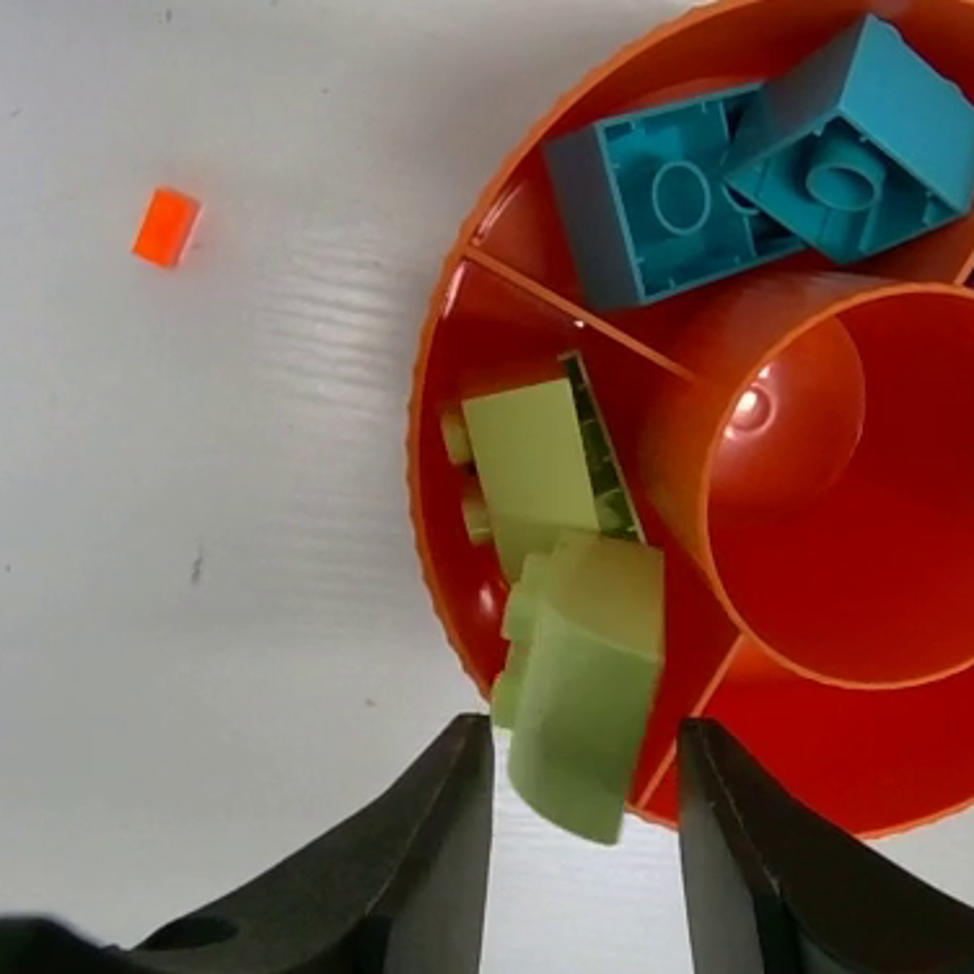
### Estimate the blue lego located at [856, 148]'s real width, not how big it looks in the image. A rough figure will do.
4 cm.

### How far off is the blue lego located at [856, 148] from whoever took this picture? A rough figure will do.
17 cm.

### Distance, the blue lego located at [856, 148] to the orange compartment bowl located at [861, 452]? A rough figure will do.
8 cm.

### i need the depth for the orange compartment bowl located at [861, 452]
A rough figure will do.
24 cm.

